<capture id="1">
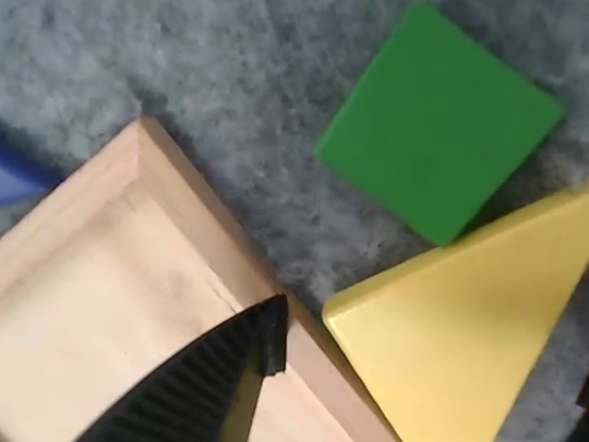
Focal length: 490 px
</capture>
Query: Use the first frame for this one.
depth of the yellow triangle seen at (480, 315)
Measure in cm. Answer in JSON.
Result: {"answer_cm": 11.7}
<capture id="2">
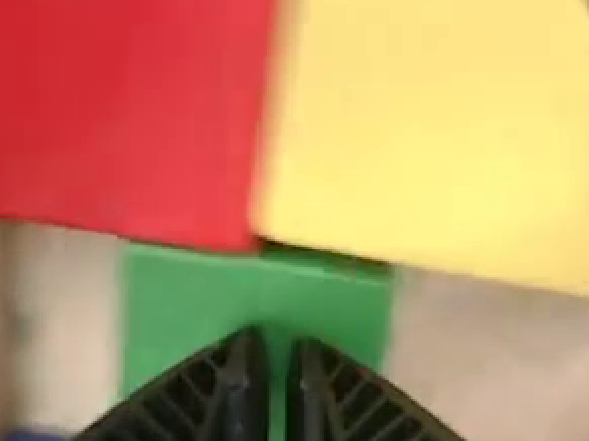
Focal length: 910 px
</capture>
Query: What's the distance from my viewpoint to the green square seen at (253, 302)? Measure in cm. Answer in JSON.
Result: {"answer_cm": 12.2}
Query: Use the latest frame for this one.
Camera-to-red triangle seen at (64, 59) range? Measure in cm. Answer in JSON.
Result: {"answer_cm": 11.2}
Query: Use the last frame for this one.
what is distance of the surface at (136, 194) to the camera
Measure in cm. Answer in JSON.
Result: {"answer_cm": 11.6}
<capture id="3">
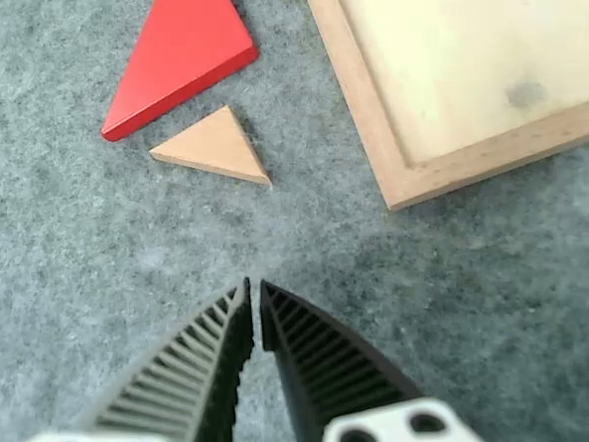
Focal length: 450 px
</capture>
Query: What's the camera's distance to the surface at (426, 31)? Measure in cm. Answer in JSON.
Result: {"answer_cm": 15.7}
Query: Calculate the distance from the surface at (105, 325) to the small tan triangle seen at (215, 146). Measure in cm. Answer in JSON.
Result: {"answer_cm": 7.8}
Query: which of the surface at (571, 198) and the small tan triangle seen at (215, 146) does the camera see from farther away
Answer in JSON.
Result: {"answer": "small tan triangle seen at (215, 146)"}
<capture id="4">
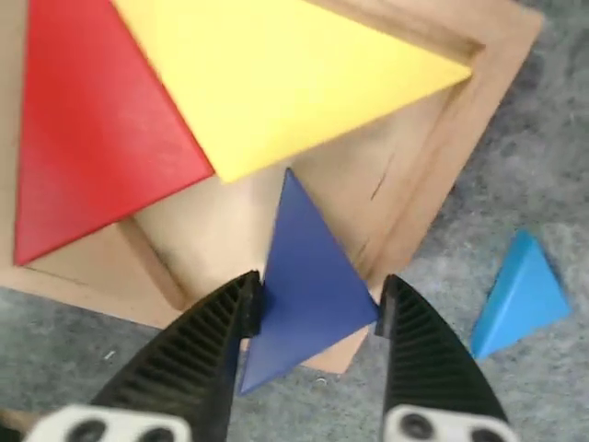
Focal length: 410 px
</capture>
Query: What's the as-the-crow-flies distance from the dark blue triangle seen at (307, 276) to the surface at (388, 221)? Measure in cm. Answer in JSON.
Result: {"answer_cm": 2.9}
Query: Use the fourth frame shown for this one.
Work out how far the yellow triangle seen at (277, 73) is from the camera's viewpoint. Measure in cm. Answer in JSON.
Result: {"answer_cm": 10.1}
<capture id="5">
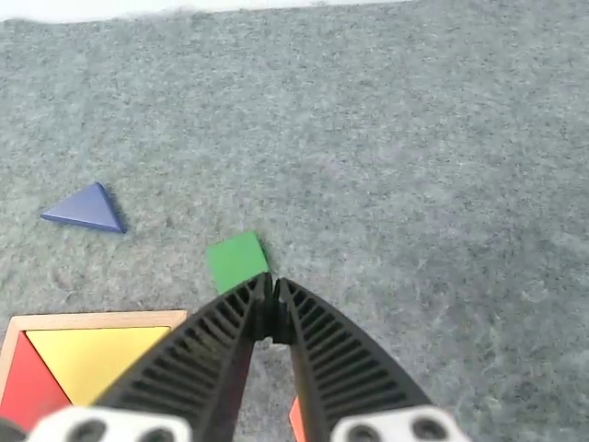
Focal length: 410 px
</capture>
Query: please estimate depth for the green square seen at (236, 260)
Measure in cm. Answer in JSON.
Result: {"answer_cm": 27.6}
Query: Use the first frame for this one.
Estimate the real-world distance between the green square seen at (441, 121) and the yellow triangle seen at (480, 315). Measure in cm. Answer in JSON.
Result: {"answer_cm": 4.9}
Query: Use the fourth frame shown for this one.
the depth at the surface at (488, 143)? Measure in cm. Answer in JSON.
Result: {"answer_cm": 11.9}
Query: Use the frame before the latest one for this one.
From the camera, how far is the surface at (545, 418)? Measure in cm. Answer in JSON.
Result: {"answer_cm": 16.9}
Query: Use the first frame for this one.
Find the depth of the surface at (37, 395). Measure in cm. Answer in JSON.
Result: {"answer_cm": 15.6}
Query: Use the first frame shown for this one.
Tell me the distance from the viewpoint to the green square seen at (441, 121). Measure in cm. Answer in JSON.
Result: {"answer_cm": 10.0}
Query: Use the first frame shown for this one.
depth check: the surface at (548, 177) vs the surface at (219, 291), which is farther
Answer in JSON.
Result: {"answer": "surface at (219, 291)"}
